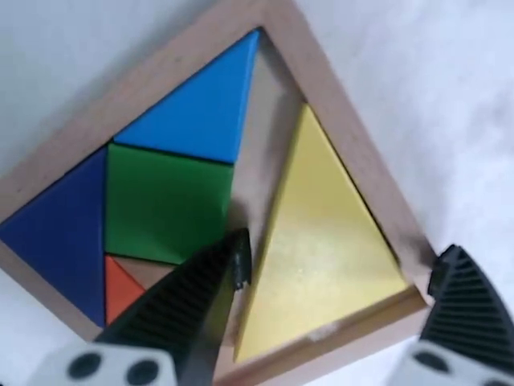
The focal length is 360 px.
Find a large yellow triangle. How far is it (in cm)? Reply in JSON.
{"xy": [329, 265], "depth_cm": 11.9}
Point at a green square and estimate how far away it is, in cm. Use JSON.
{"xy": [169, 200], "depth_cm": 10.8}
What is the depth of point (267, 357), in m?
0.14
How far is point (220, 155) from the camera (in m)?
0.10
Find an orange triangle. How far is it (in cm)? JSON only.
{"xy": [124, 289], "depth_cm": 12.3}
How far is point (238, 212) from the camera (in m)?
0.12
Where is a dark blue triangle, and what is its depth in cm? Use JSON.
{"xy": [56, 232], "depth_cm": 11.4}
